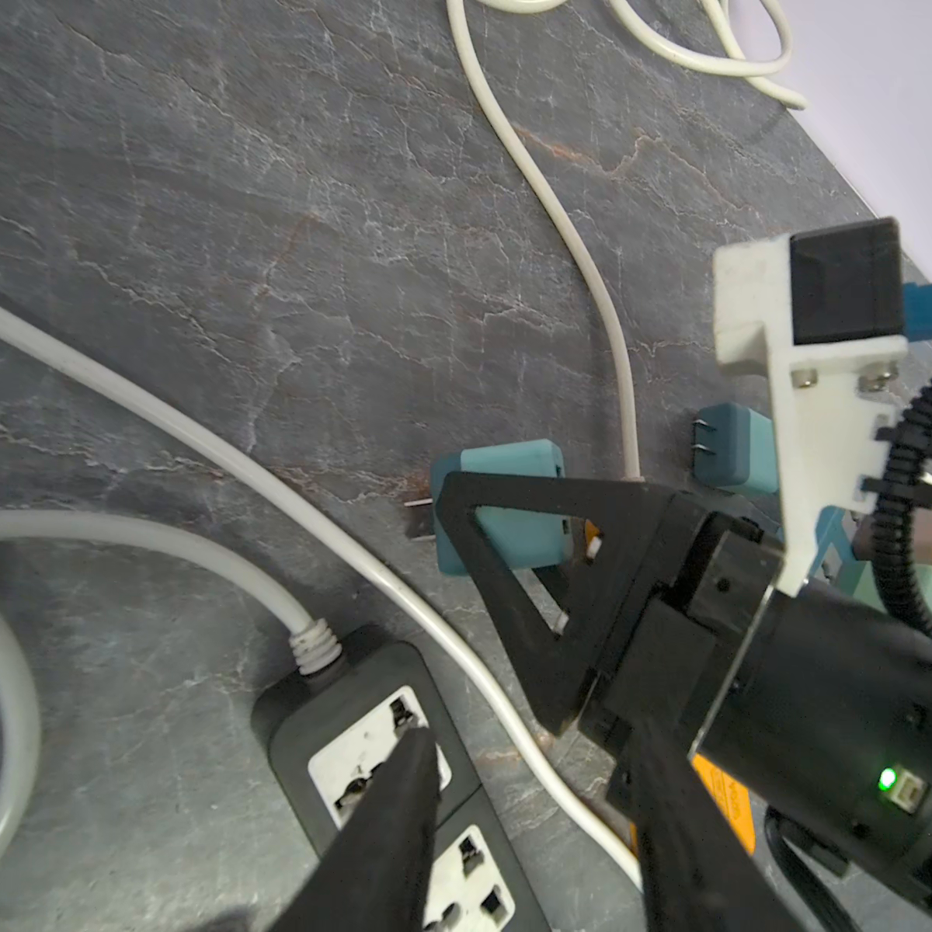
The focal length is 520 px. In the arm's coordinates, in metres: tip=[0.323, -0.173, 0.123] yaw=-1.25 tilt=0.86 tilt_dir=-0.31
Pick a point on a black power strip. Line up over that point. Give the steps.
Black power strip: at (351, 727)
Spot straight below the gripper: (372, 684)
Gap right in the picture: about -0.006 m
Gap up in the picture: about -0.011 m
Picture right, in the arm's axes = (cos(yaw), sin(yaw)) = (cos(-1.25), sin(-1.25)) = (0.315, -0.949)
Picture up, in the arm's axes = (-sin(yaw), cos(yaw)) = (0.949, 0.315)
Move = gap right * picture right + gap up * picture up = -0.006 * (0.315, -0.949) + (-0.011) * (0.949, 0.315) = (-0.012, 0.002) m
Goal = tip + move = (0.323, -0.173) + (-0.012, 0.002) = (0.311, -0.171) m
Distance to move = sqrt((-0.012)^2 + 0.002^2) = 0.012 m
Lined up to begin with (within 0.02 m)? 0.012 < 0.02, so yes
